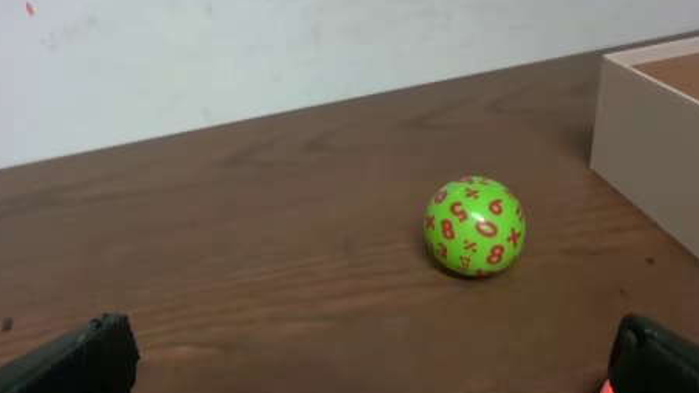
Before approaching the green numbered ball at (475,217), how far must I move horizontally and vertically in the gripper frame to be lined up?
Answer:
right 6.9cm / down 9.4cm
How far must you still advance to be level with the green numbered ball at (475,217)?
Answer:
about 19.2cm
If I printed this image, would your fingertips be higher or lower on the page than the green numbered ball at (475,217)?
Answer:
lower
